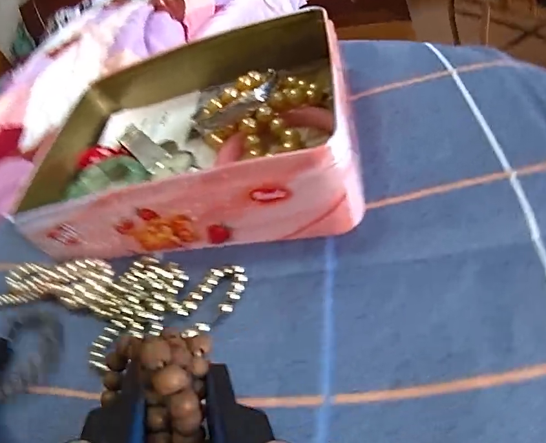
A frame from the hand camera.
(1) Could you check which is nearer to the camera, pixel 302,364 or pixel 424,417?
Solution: Pixel 424,417
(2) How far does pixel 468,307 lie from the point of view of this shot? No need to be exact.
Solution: 13 centimeters
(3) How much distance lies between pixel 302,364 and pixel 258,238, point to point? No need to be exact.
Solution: 7 centimeters
